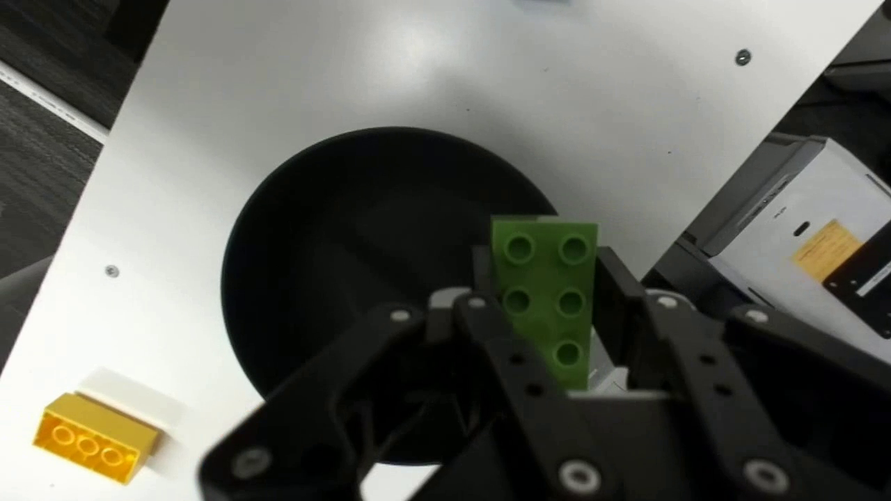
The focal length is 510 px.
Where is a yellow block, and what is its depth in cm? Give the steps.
Position in the image: (88, 433)
Opposite edges: (44, 414), (145, 459)
Apparent size = sqrt((145 - 44)^2 + (459 - 414)^2) = 111 px
Physical size: about 6.6 cm
Distance = focal length * physical size / apparent size = 510 * 6.6 / 111 = 30.3 cm
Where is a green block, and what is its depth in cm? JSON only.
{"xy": [543, 248], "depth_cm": 16.1}
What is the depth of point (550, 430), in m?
0.08
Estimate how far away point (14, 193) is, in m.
1.13
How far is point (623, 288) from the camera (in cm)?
14.3
